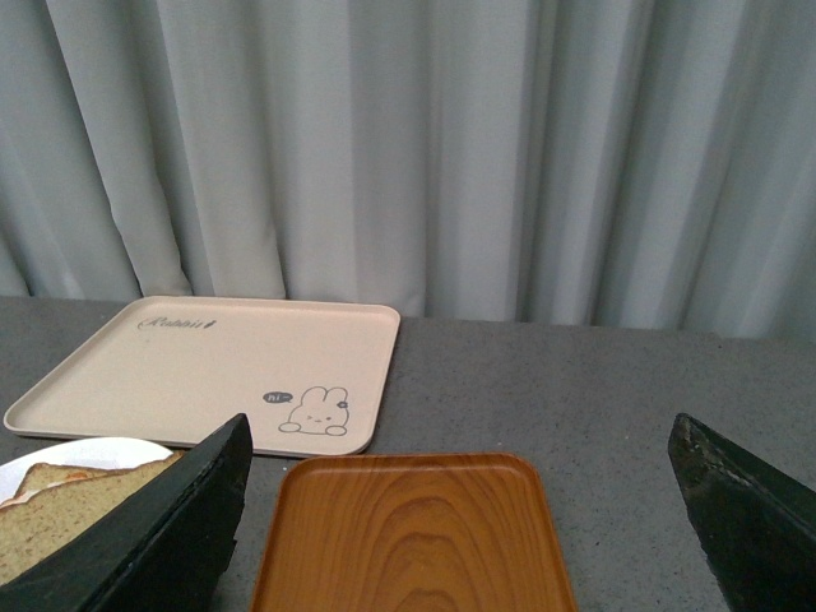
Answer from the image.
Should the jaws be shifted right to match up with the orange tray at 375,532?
No

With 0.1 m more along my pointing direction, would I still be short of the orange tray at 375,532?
Yes

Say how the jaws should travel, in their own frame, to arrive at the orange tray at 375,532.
Left by 0.035 m; down by 0.287 m; forward by 0.187 m

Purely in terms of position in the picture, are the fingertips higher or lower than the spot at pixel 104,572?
Higher

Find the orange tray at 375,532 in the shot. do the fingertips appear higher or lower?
Higher

